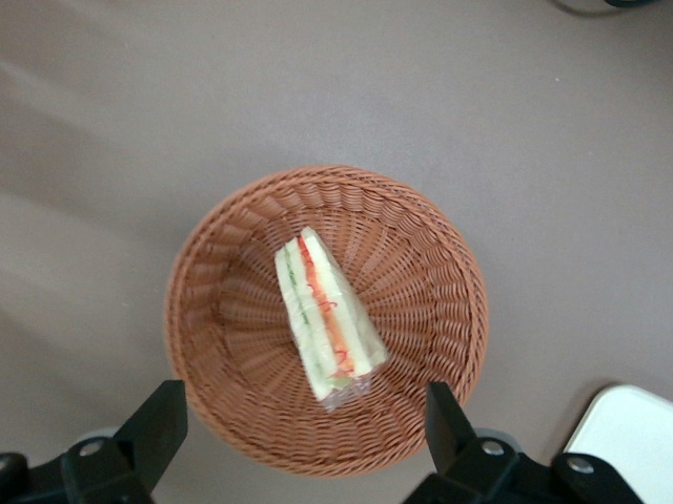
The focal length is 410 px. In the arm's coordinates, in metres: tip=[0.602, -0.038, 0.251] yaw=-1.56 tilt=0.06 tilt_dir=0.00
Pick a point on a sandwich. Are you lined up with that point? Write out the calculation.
Sandwich: pixel (323, 320)
Spot straight below the gripper: (323, 299)
Gap right in the picture ≈ 0.000 m
Gap up in the picture ≈ -0.015 m
Picture right, in the arm's axes = (cos(yaw), sin(yaw)) = (cos(-1.56), sin(-1.56)) = (0.011, -1.000)
Picture up, in the arm's axes = (-sin(yaw), cos(yaw)) = (1.000, 0.011)
Move = gap right × picture right + gap up × picture up = 0.000 × (0.011, -1.000) + (-0.015) × (1.000, 0.011) = (-0.015, 0.000) m
Target = tip + move = (0.602, -0.038) + (-0.015, 0.000) = (0.587, -0.038) m
Distance to move = √((-0.015)² + 0.000²) = 0.015 m
Lined up (within 0.02 m)? 0.015 < 0.02, so yes
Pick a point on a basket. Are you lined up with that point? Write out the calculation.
Basket: pixel (442, 314)
Spot straight below the gripper: (323, 299)
Gap right in the picture ≈ 0.115 m
Gap up in the picture ≈ -0.031 m
Picture right, in the arm's axes = (cos(yaw), sin(yaw)) = (cos(-1.56), sin(-1.56)) = (0.011, -1.000)
Picture up, in the arm's axes = (-sin(yaw), cos(yaw)) = (1.000, 0.011)
Move = gap right × picture right + gap up × picture up = 0.115 × (0.011, -1.000) + (-0.031) × (1.000, 0.011) = (-0.030, -0.115) m
Target = tip + move = (0.602, -0.038) + (-0.030, -0.115) = (0.572, -0.153) m
Distance to move = √((-0.030)² + (-0.115)²) = 0.119 m
Lined up (within 0.02 m)? 0.119 ≥ 0.02, so no
